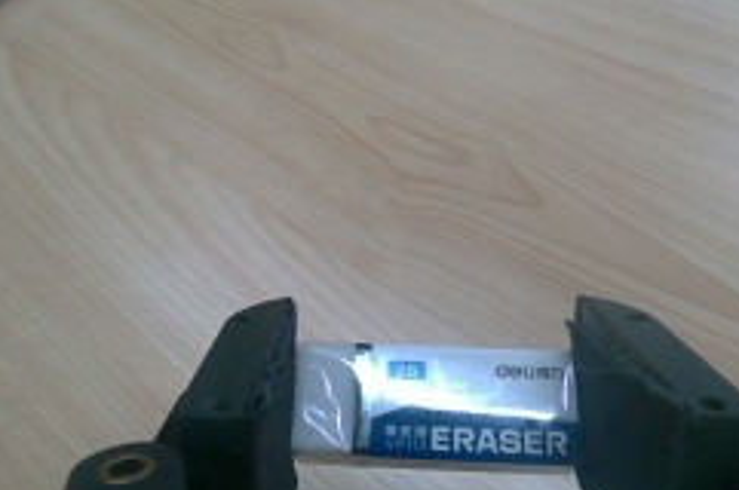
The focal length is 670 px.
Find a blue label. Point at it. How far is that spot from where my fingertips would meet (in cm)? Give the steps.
Where the fingertips would meet: at (428, 350), depth ~ 11.2 cm
Blue label: at (415, 433), depth ~ 8.4 cm
Forward = object depth - fingertip depth = 8.4 - 11.2 = -2.8 cm
Right of the fingertips ~ -0.4 cm
Down from the fingertips ~ 0.9 cm
Straight-line distance = sqrt(forward**2 + right**2 + down**2) = sqrt((-2.8)**2 + (-0.4)**2 + 0.9**2) = 3.0 cm
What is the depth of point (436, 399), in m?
0.09
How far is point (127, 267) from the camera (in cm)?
18.9
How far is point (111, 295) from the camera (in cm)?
18.5
